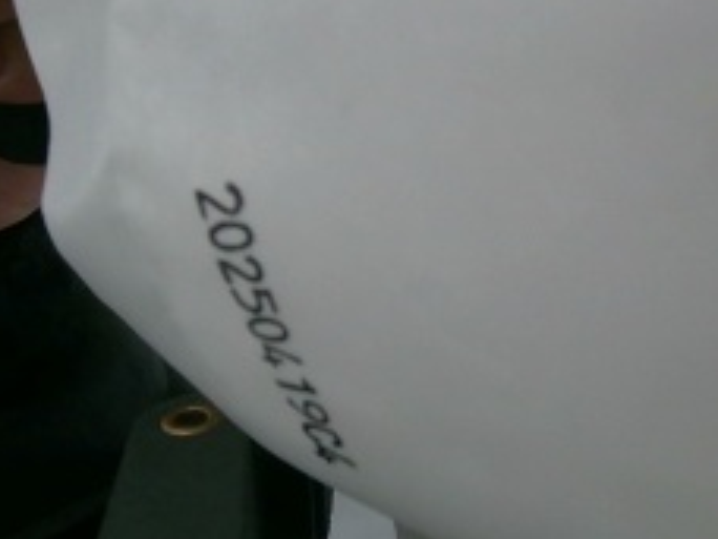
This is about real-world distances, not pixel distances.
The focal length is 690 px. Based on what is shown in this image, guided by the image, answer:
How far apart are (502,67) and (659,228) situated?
16mm

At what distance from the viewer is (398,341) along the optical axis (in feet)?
0.198

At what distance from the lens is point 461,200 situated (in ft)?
0.170

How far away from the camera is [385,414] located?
0.218 feet

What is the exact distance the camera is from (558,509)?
0.061 m

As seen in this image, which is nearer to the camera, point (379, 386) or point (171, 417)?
point (379, 386)

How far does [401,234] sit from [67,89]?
4.1cm

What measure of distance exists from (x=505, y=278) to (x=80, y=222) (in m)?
0.046

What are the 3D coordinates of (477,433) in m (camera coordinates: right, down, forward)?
(0.011, 0.015, 0.061)

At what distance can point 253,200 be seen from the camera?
6.2 centimetres

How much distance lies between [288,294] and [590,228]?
29 millimetres

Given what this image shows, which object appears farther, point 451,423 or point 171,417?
point 171,417

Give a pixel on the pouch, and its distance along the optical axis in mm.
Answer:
[621, 253], 47 mm

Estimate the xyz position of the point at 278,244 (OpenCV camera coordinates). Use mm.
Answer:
(-7, -2, 62)

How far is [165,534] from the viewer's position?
72 mm

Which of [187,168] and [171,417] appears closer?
[187,168]

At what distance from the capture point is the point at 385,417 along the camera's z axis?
0.218 feet

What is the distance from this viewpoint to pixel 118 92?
0.067 meters
